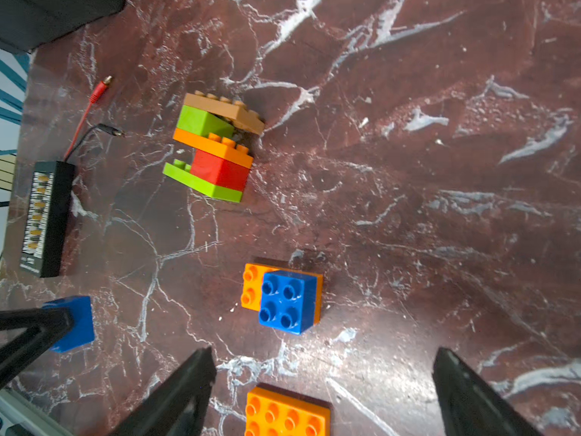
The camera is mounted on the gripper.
Could you work out the full three-part move from my fingertips to the orange brick at pixel (288, 422) in centimeters? Leave out the unit. Count left and up and forward as positive. Answer: +2.4, -11.0, +3.5
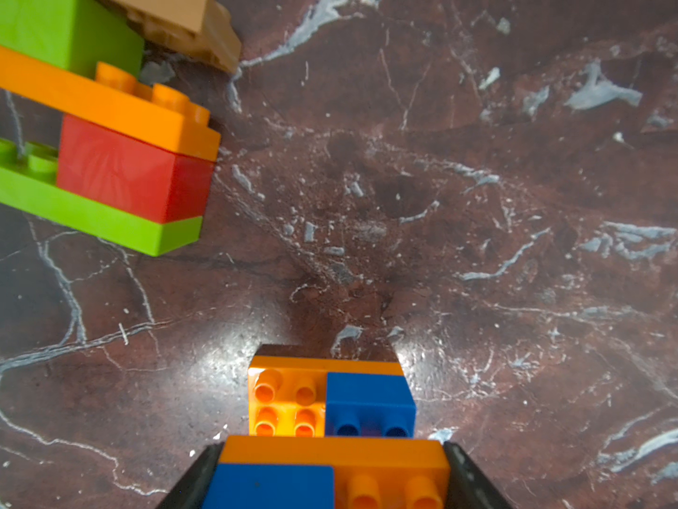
Could you work out the full three-part move from my fingertips to the oblong orange lego brick at pixel (153, 114) in centimeters? Leave out the unit. Use signs: + is left and up and forward. Answer: +4.9, +8.6, +3.2
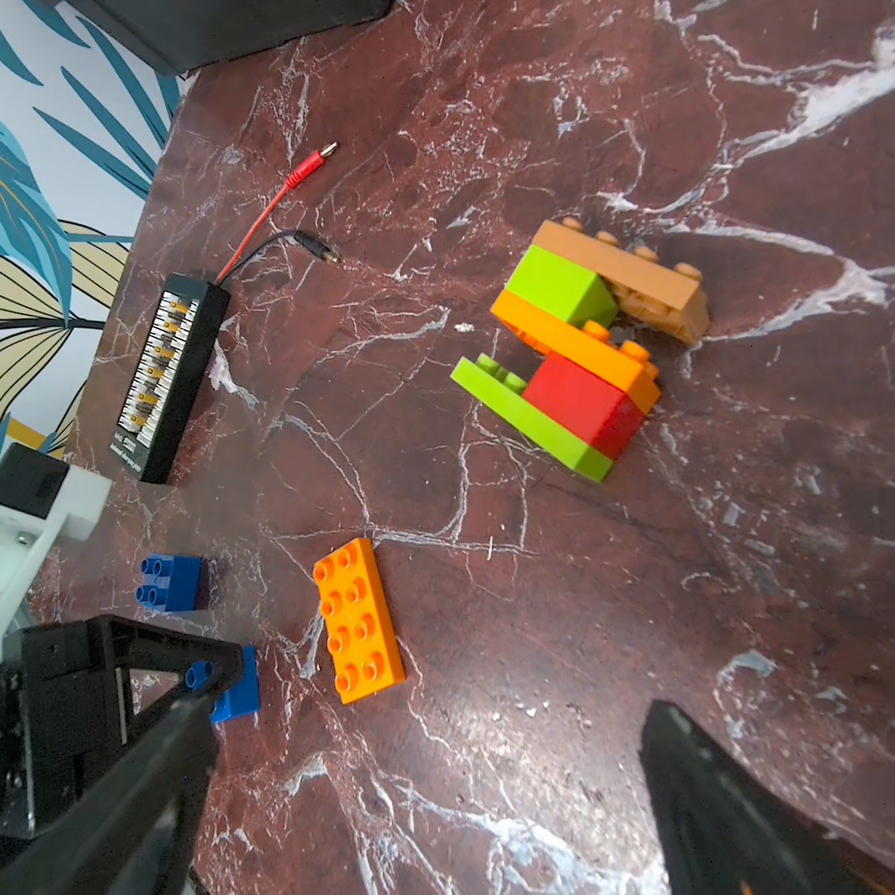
Could you work out the full three-part move from my fingertips to the orange oblong brick at pixel (621, 365) in centimeters? Leave out the unit. Positive means left and up and forward. Answer: -6.4, +3.4, +9.7
